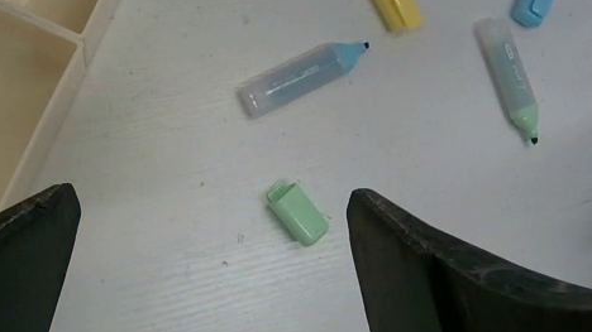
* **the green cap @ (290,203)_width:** 2 cm.
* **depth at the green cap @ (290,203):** 33 cm.
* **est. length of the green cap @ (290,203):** 5 cm.
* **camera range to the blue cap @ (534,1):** 39 cm.
